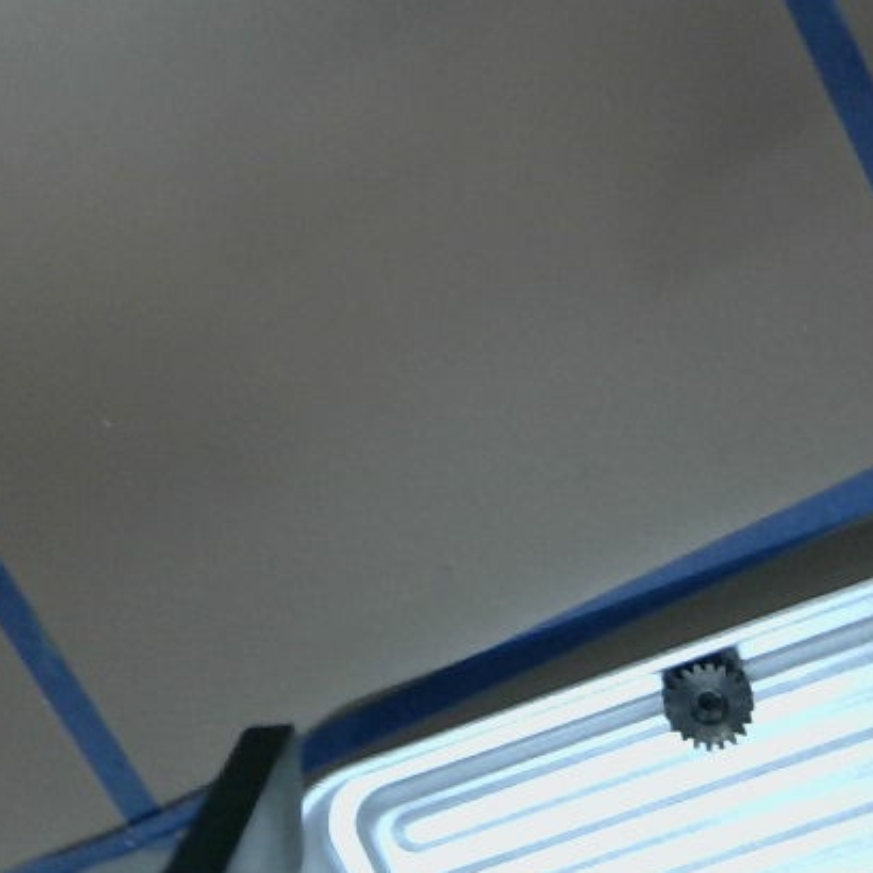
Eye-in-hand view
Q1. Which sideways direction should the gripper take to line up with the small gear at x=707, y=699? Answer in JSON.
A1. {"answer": "right"}

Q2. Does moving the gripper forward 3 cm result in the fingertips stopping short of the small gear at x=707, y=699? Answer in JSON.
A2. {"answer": true}

